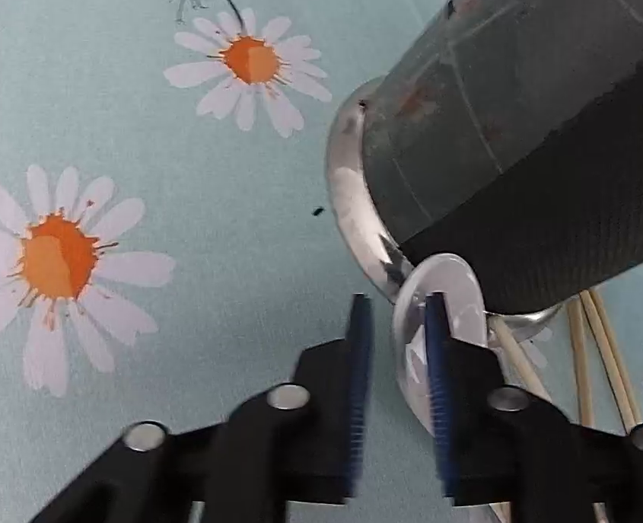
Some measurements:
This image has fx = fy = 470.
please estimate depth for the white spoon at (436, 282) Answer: ~4.7in
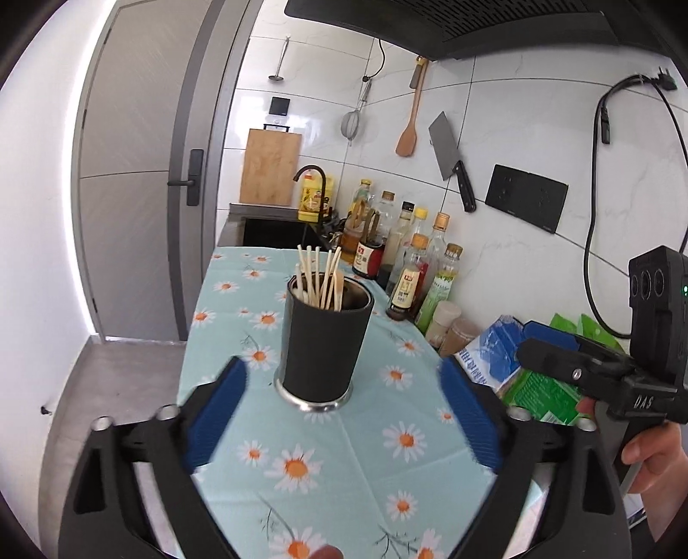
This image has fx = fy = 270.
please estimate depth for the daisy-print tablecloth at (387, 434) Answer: ~12.7in
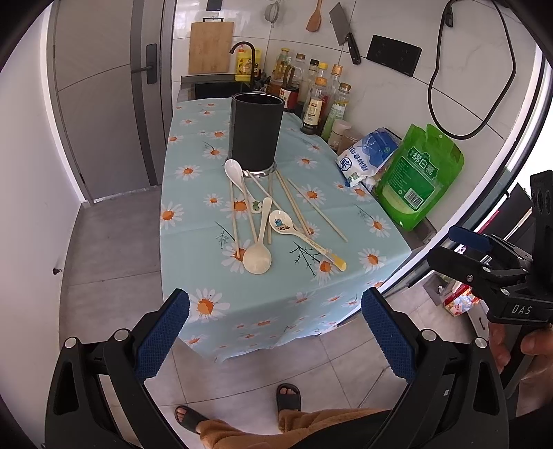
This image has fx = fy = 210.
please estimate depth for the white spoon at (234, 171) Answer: ~16.8in
